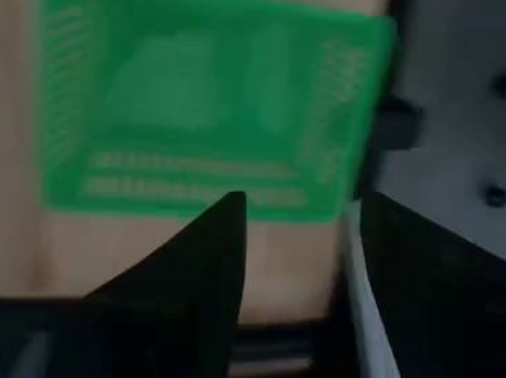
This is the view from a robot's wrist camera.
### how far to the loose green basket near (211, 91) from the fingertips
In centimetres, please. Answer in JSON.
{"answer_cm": 16.4}

